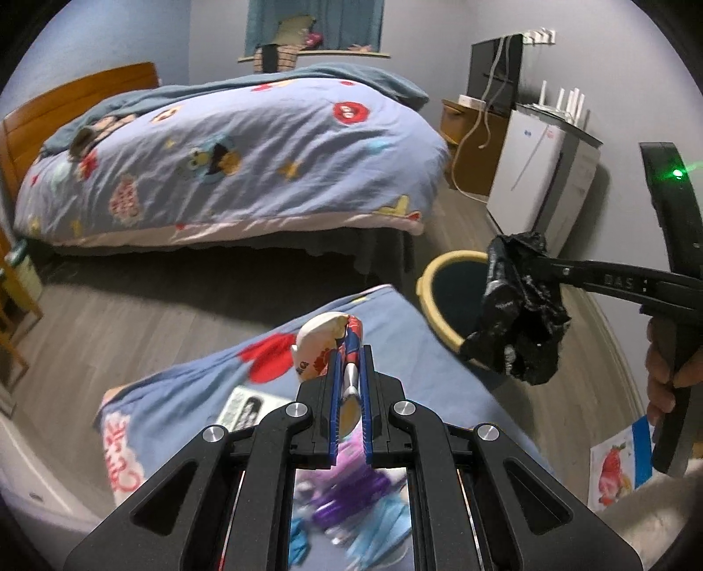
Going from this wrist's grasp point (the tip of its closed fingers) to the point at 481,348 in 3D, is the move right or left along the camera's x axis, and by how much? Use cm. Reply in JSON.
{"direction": "right", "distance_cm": 10.1}

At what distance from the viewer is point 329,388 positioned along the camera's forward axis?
0.286 ft

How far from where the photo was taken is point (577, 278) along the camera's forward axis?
0.126m

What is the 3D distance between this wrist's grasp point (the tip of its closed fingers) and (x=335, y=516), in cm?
20.4

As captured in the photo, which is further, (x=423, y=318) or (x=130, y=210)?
(x=130, y=210)

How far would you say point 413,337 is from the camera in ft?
1.252

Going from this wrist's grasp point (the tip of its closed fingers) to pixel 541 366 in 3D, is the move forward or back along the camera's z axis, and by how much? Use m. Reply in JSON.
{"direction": "forward", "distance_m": 0.049}

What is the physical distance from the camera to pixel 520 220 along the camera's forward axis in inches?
34.44

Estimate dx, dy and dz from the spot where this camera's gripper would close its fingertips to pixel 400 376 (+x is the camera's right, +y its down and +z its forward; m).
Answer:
(0.065, 0.078, 0.209)

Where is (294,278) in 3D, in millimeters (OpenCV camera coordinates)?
(-172, -36, 798)

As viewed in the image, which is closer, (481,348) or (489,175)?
(481,348)

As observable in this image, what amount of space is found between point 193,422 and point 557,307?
40.5 centimetres

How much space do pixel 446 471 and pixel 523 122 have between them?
1.186m

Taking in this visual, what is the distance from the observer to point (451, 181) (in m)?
1.398

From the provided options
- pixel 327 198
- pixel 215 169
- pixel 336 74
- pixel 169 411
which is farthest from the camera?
pixel 336 74

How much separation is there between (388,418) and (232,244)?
0.682 metres

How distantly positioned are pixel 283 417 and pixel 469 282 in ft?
1.739

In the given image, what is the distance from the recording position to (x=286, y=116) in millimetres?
470

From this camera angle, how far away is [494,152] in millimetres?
1179

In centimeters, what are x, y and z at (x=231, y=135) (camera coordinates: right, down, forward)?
(-26.6, -34.4, 48.5)

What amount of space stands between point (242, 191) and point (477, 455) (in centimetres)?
60.1

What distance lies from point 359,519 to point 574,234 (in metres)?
1.218

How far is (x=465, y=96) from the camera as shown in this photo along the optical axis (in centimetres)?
109.3

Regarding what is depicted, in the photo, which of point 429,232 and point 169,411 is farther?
point 429,232

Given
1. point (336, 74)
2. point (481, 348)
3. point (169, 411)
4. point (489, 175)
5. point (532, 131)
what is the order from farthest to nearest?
point (489, 175)
point (532, 131)
point (336, 74)
point (169, 411)
point (481, 348)

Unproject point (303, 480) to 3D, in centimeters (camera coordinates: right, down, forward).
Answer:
(-4.9, 19.3, 22.3)

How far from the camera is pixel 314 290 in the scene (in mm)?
767
